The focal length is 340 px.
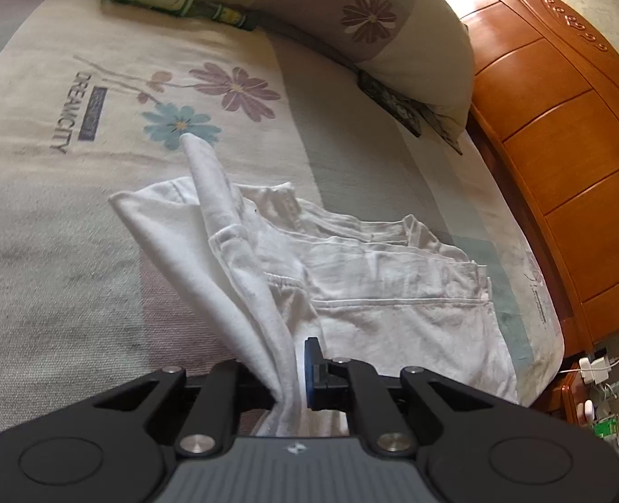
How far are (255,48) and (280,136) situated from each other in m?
0.181

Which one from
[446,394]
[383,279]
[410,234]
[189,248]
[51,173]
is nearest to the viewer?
[446,394]

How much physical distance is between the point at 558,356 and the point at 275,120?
2.445 ft

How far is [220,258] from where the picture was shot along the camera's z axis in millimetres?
115

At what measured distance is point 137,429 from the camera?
0.054 meters

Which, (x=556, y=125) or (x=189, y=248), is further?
(x=556, y=125)

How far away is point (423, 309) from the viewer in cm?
31.7

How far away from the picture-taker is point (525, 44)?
0.768 meters

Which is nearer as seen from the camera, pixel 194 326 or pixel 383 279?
pixel 194 326

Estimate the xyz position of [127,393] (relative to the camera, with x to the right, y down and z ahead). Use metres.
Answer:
(-0.046, 0.036, 0.071)

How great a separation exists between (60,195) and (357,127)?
1.256 feet

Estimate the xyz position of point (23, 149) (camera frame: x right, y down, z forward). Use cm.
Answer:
(-19.9, -7.5, 16.3)

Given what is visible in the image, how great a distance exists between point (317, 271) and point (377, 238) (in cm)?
9.9

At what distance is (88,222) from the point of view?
177mm

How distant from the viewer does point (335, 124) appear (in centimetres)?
41.1

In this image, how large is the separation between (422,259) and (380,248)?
6.7 centimetres

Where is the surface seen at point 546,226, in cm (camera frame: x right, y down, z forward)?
(62.7, -7.3, 72.7)

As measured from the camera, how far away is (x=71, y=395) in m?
0.128

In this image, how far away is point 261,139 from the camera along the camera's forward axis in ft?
1.038

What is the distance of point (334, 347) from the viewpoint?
0.229 m

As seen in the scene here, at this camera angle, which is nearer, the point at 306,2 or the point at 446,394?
the point at 446,394

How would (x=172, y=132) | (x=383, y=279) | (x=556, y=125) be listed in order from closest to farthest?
(x=172, y=132) < (x=383, y=279) < (x=556, y=125)

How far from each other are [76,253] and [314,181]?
226 mm
